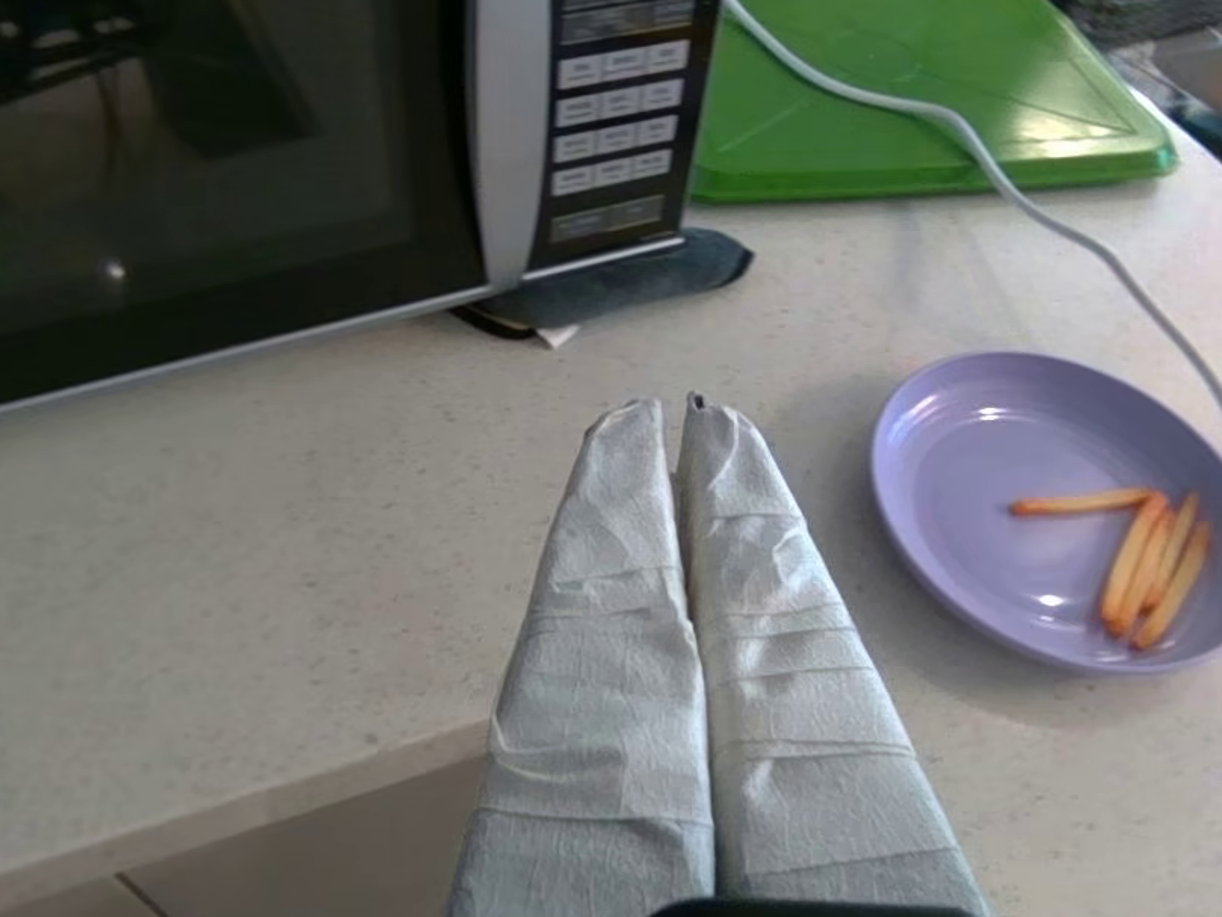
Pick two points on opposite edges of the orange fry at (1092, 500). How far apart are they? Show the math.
Physical size ~ 7.4 cm
Endpoints: (1011, 509), (1149, 495)
Apparent size = sqrt((1149 - 1011)**2 + (509 - 495)**2) = 139 px
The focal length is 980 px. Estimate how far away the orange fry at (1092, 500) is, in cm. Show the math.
Depth = focal length * physical size / apparent size = 980 * 7.4 / 139 = 52.2 cm
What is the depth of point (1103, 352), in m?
0.579
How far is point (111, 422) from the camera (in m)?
0.492
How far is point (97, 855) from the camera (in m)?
0.370
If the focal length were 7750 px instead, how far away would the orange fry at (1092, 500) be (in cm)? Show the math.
Depth = focal length * physical size / apparent size = 7750 * 7.4 / 139 = 412.6 cm
